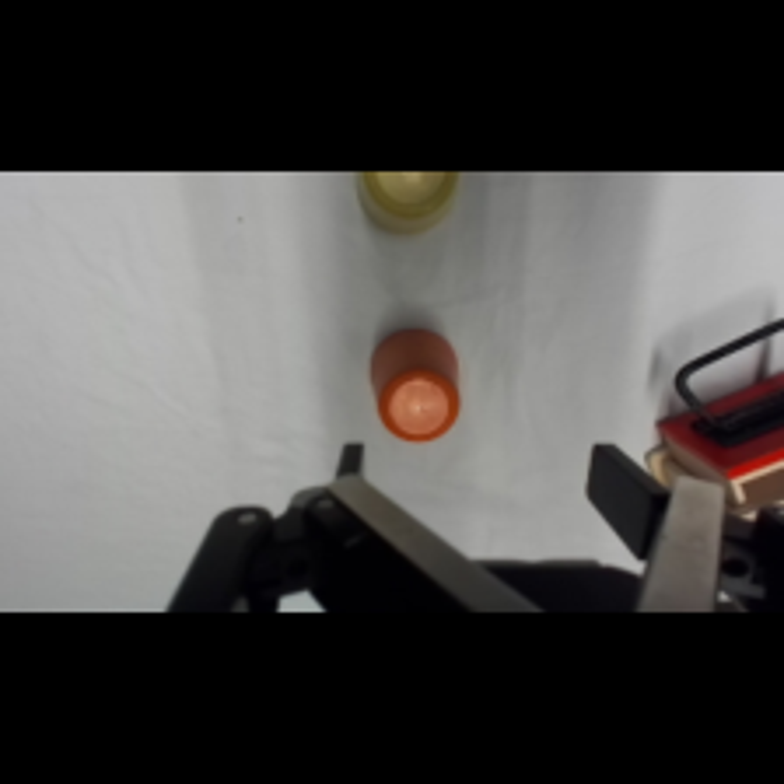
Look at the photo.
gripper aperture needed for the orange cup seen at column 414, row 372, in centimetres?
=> Roughly 5.8 cm.
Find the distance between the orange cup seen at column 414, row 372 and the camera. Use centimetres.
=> Roughly 29.3 cm.
